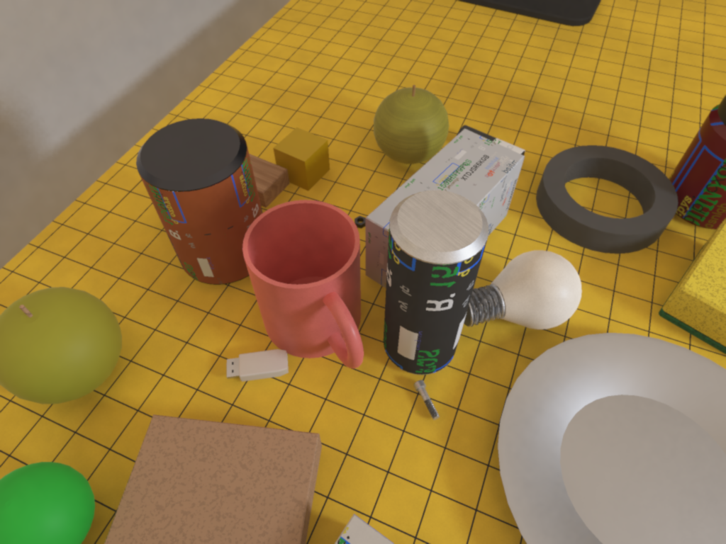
Input: Which is nearer to the camera, would you say: the surface at (542, 97) or the surface at (511, 465)?
Output: the surface at (511, 465)
Input: Which is nearer to the camera, would you say: the can at pixel (430, 278) or the cube at pixel (303, 157)?
Output: the can
Input: Which is nearer to the camera, would you say: the surface at (350, 361) or the surface at (18, 47)?
Output: the surface at (350, 361)
Input: Which is nearer to the camera, would you say: the surface at (659, 188) or the plug at pixel (258, 365)?
Output: the plug at pixel (258, 365)
Input: I'd like the distance from the camera to the bolt at pixel (426, 398).
Output: 0.347 m
Input: Tell me the distance between the camera and the surface at (713, 131).
Output: 0.397 m
Input: What's the depth to the surface at (469, 177)?
Output: 0.388 m
